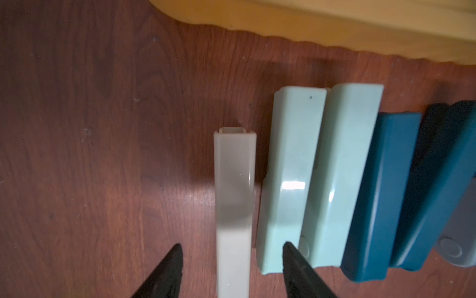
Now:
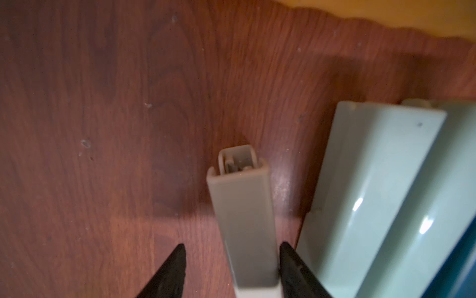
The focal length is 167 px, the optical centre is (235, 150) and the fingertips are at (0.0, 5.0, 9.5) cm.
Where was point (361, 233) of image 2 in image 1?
[292, 179]
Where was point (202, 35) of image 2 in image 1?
[175, 49]
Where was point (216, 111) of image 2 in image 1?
[188, 102]
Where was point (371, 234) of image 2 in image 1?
[299, 181]
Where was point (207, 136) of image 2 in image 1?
[182, 121]
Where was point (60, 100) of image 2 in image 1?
[69, 99]
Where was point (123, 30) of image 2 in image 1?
[118, 47]
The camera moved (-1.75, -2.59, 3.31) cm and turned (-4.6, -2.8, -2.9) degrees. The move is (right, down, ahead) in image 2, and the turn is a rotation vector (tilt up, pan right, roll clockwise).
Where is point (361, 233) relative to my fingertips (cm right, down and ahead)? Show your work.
In image 1: (292, 179)
Lens distortion: small
With the camera's turn undone = (292, 179) rotated by (4.6, 2.8, 2.9) degrees = (299, 169)
Parallax in y = 169 − 233 = -64 px
Pixels from centre = 169 − 150 = 19 px
Depth = (focal length × move down − pixels from centre × move ahead) ÷ parallax = (167 × (-2.59) − 19 × 3.31) ÷ (-64) = (-432.53 − 62.89) ÷ (-64) = -495.42 ÷ (-64) = 7.7 cm
Right of the camera ≈ 5.9 cm
Down from the camera ≈ 3.6 cm
From the fingertips = (right, down, depth) − fingertips = (5.9, 3.6, 7.7) − (0.0, 5.0, 9.5) = (5.9, -1.4, -1.8) cm
Between the fingers? no
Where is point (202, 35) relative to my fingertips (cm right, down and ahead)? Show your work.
In image 1: (175, 49)
Lens distortion: small
With the camera's turn undone = (175, 49) rotated by (4.6, 2.8, 2.9) degrees = (187, 29)
Parallax in x = 187 − 202 = -15 px
Pixels from centre = 187 − 235 = -48 px
Depth = (focal length × move right − pixels from centre × move ahead) ÷ parallax = (167 × (-1.75) − (-48) × 3.31) ÷ (-15) = (-292.25 − (-158.88)) ÷ (-15) = -133.37 ÷ (-15) = 8.9 cm
Right of the camera ≈ -1.7 cm
Down from the camera ≈ -5.7 cm
From the fingertips = (right, down, depth) − fingertips = (-1.7, -5.7, 8.9) − (0.0, 5.0, 9.5) = (-1.7, -10.7, -0.6) cm
Between the fingers? no
